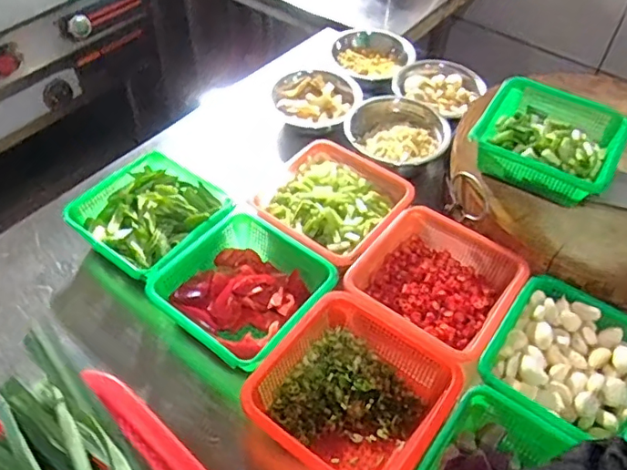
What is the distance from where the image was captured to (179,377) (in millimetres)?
618

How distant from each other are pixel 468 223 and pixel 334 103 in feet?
1.05

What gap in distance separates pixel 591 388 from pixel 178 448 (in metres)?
0.43

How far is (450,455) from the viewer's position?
21.17 inches

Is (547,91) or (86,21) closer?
(547,91)

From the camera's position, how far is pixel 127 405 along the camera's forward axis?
1.559 feet

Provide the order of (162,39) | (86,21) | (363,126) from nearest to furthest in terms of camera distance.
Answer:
(363,126) < (86,21) < (162,39)

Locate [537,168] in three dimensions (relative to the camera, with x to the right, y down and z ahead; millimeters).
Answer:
(269, -79, 655)

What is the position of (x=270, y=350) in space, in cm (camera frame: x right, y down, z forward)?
(-4.7, 12.5, 59.0)

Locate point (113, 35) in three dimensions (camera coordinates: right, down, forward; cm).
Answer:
(-52.5, -52.2, 143.0)

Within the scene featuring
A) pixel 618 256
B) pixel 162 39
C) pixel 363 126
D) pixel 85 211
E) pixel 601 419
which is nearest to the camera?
pixel 601 419

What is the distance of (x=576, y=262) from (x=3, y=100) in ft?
4.31

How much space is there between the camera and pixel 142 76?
5.545ft

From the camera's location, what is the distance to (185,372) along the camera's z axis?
2.081ft

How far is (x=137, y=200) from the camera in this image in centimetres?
71.6

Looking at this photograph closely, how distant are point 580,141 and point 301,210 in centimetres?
37.7

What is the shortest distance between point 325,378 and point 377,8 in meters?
0.91

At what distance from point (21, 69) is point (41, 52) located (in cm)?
6.4

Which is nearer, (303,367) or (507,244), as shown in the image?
(303,367)

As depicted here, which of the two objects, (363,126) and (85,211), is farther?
(363,126)

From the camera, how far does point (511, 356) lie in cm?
60.1

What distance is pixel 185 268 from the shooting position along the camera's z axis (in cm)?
66.2

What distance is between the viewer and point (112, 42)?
144.5 cm
